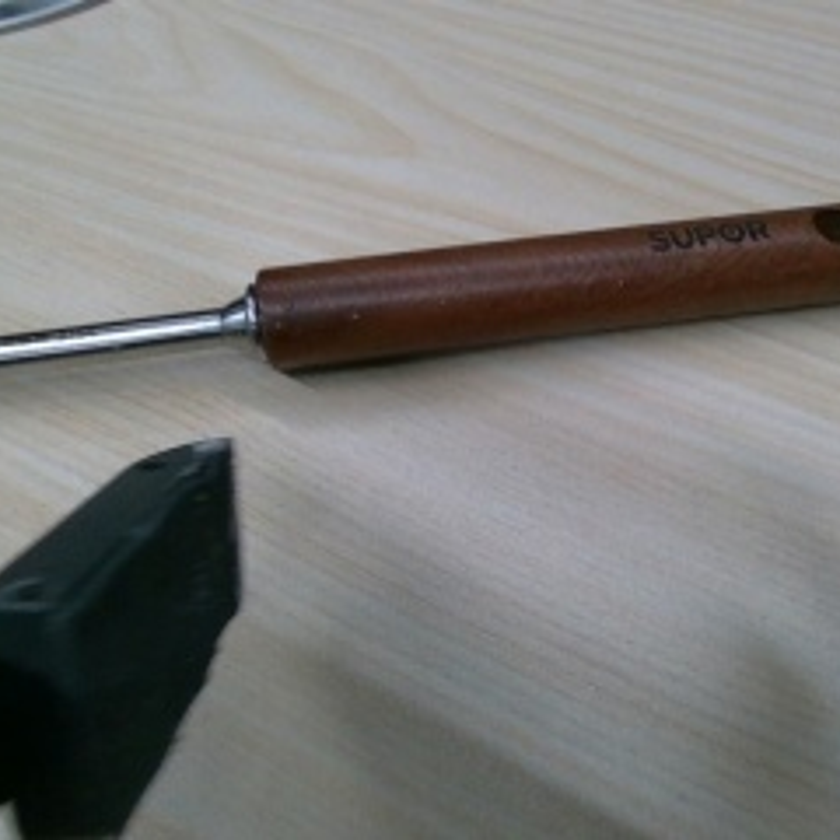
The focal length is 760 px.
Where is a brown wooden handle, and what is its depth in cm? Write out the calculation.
Position in the image: (400, 306)
Edges: (598, 233), (609, 327)
Apparent span = sqrt((609 - 598)**2 + (327 - 233)**2) = 95 px
Physical span ~ 1.7 cm
Distance = focal length * physical span / apparent span = 760 * 1.7 / 95 = 13.6 cm
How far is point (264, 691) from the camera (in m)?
0.11
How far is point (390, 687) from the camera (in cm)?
11.1
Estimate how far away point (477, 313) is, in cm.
13.1
